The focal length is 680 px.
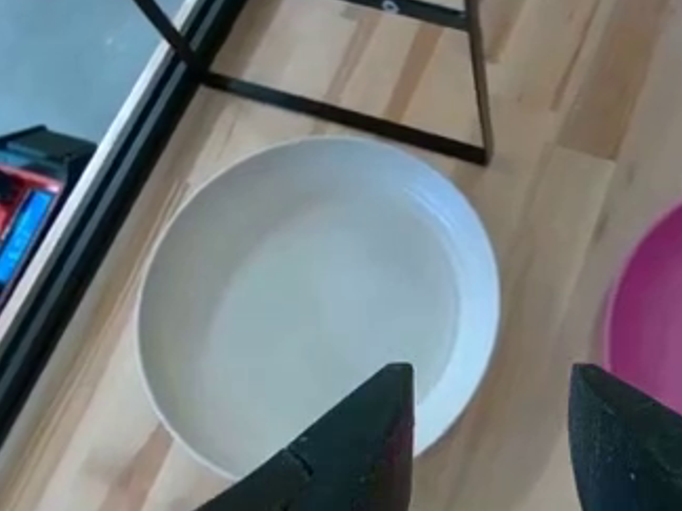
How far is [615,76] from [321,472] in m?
0.404

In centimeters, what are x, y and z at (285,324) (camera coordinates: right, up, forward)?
(-3.1, -4.0, 39.9)

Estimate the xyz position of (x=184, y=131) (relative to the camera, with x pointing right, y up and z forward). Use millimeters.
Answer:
(-100, 81, 467)

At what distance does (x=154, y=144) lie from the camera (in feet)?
1.505

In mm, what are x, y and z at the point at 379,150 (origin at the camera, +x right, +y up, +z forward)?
(23, 60, 391)

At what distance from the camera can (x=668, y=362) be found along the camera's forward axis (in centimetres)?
33.8

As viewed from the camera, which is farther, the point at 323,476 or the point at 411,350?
the point at 411,350

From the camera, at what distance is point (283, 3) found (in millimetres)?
487

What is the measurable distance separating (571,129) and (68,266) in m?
0.314

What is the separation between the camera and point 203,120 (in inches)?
18.38

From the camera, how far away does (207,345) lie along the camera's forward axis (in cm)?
40.3

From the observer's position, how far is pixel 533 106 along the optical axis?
1.361ft

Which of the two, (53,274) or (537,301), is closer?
(537,301)

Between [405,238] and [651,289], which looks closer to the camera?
[651,289]

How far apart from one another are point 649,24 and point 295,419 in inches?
12.88

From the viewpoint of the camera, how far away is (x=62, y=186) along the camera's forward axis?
1.052 m

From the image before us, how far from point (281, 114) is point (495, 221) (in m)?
0.159

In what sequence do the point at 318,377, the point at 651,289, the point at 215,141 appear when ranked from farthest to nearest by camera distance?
the point at 215,141 > the point at 318,377 > the point at 651,289

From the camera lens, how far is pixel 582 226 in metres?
0.380

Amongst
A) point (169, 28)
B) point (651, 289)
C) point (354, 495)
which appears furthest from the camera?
point (169, 28)

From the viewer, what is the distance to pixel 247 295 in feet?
1.347

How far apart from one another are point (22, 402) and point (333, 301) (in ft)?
0.629

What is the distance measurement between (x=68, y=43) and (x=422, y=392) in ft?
5.258
